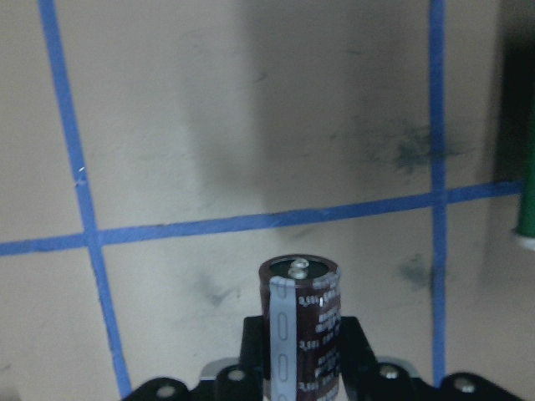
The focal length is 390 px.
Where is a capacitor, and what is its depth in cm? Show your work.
Pixel: (299, 284)
Endpoints: (264, 328), (340, 326)
Size in the image = √((340 - 264)² + (328 - 326)²) = 76 px
True size ≈ 2.8 cm
Distance = focal length · true size / size in the image = 390 · 2.8 / 76 = 14.4 cm
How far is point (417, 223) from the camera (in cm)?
27.5
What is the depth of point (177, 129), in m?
0.257
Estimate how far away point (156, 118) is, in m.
0.254
